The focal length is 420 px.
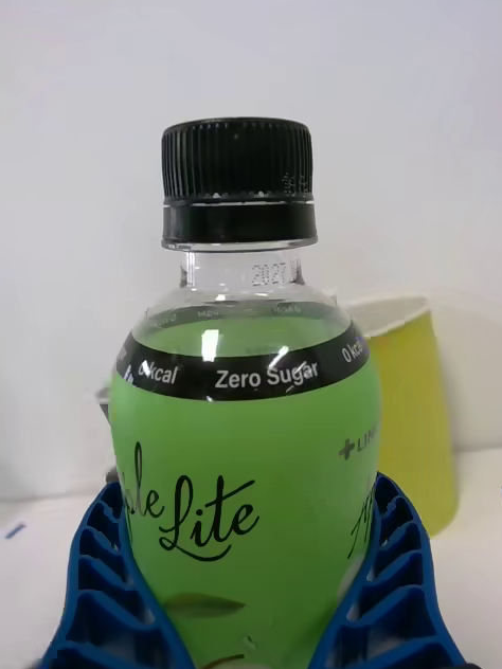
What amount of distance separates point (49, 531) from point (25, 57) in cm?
71.2

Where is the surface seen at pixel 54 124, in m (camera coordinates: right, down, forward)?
(-0.261, -0.280, 0.549)

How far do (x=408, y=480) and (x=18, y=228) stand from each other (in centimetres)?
63.7

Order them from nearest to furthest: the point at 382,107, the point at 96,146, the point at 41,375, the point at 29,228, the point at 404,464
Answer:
1. the point at 404,464
2. the point at 382,107
3. the point at 96,146
4. the point at 29,228
5. the point at 41,375

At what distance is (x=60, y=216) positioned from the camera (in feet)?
1.978

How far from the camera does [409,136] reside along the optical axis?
444 mm

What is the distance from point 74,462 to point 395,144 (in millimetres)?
738

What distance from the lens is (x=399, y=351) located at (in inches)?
14.43

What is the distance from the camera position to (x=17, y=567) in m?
0.621

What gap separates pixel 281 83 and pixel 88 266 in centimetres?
37.1

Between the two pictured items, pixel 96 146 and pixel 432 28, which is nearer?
pixel 432 28

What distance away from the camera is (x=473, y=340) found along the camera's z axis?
1.595 ft

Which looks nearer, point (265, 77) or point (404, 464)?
point (404, 464)

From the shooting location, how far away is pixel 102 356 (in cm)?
67.6

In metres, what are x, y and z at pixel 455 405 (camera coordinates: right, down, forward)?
(0.257, 0.090, 0.517)

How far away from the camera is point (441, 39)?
1.334 ft

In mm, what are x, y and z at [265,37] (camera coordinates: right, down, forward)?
(16, -323, 448)

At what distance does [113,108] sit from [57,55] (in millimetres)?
90

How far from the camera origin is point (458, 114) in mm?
424

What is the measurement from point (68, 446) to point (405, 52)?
2.564 feet

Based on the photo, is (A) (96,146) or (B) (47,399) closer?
(A) (96,146)

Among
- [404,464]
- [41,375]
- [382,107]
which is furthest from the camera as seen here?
[41,375]

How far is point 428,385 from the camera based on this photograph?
1.291 ft
